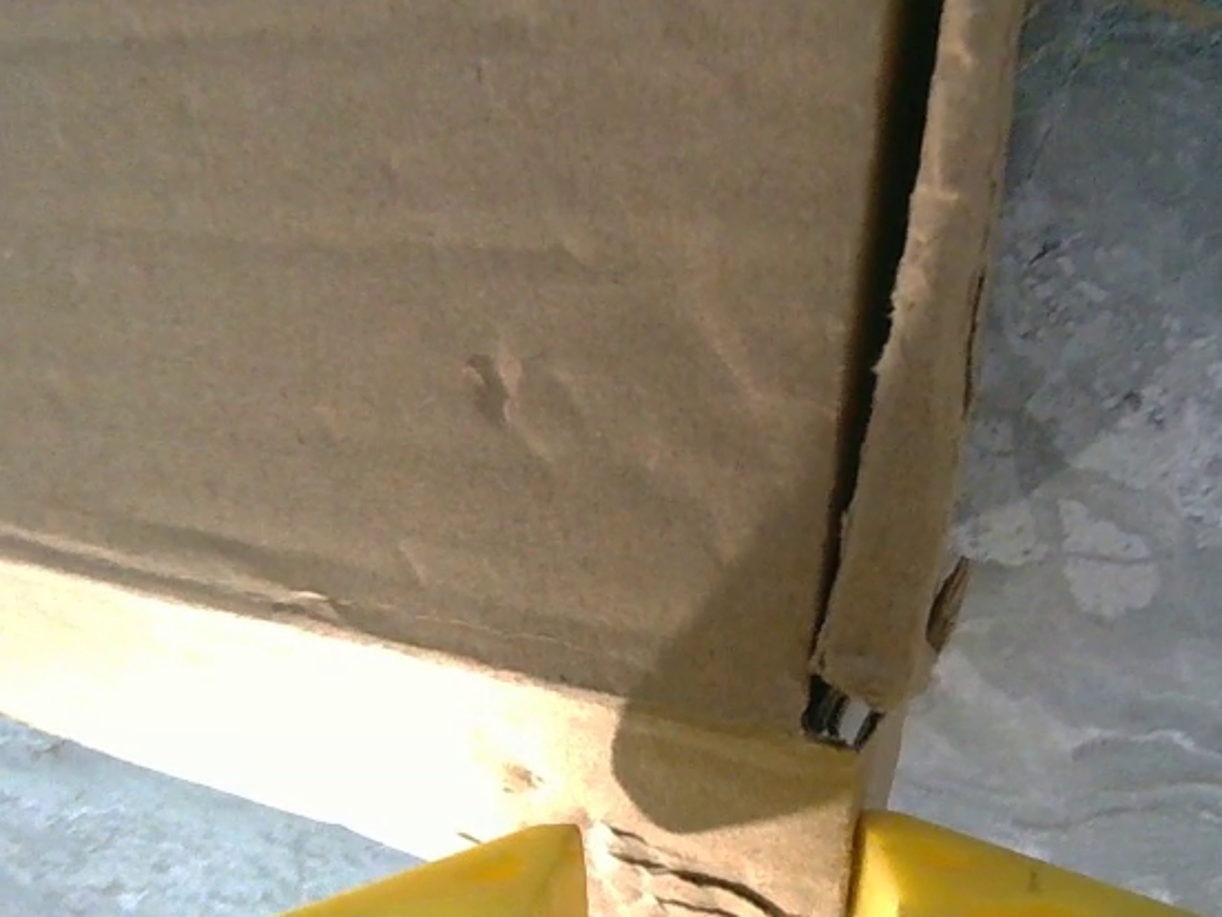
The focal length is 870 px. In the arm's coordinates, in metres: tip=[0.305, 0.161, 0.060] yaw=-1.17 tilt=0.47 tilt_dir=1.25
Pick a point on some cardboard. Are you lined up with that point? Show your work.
Cardboard: pixel (443, 337)
Where the gripper would land: (716, 857)
Error right in the picture: about -0.026 m
Error up in the picture: about 0.056 m
Picture right, in the arm's axes = (cos(yaw), sin(yaw)) = (cos(-1.17), sin(-1.17)) = (0.390, -0.921)
Picture up, in the arm's axes = (-sin(yaw), cos(yaw)) = (0.921, 0.390)
Move = error right * picture right + error up * picture up = -0.026 * (0.390, -0.921) + 0.056 * (0.921, 0.390) = (0.041, 0.046) m
New position = tip + move = (0.305, 0.161) + (0.041, 0.046) = (0.346, 0.207) m
Distance to move = sqrt(0.041^2 + 0.046^2) = 0.062 m
Lined up (within 0.02 m)? 0.062 >= 0.02, so no
